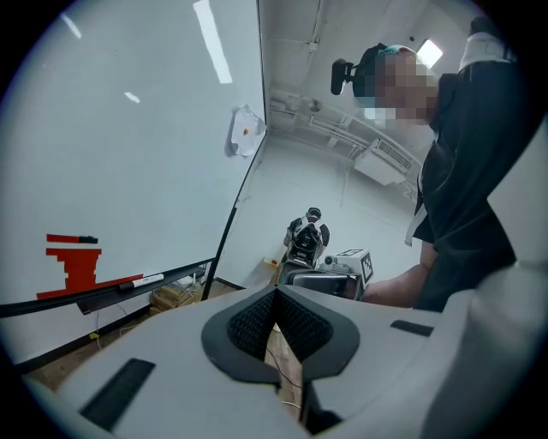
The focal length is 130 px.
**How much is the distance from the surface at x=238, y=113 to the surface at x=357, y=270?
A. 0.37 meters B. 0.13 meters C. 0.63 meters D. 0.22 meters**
C

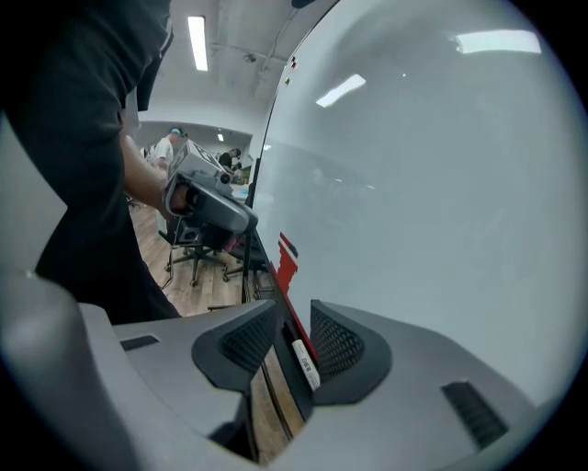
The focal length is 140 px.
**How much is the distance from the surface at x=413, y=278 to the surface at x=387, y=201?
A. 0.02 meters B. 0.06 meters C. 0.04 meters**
B

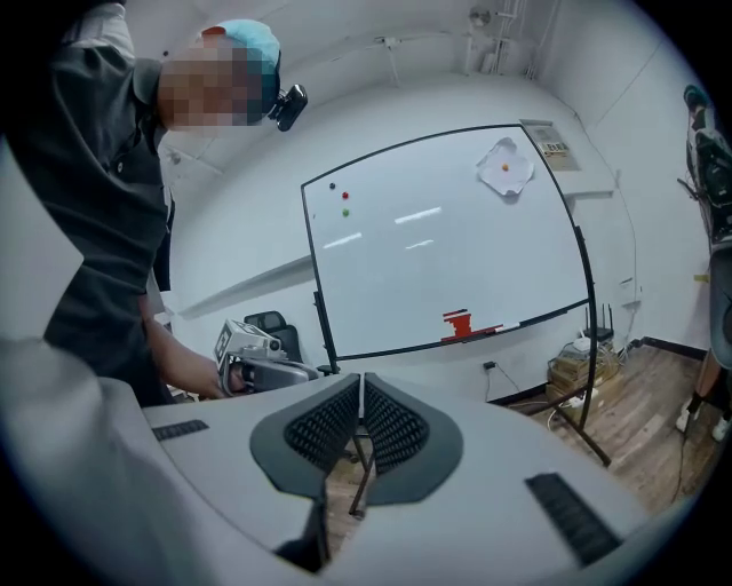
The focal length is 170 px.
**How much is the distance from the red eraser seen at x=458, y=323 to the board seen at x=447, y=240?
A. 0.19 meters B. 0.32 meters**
B

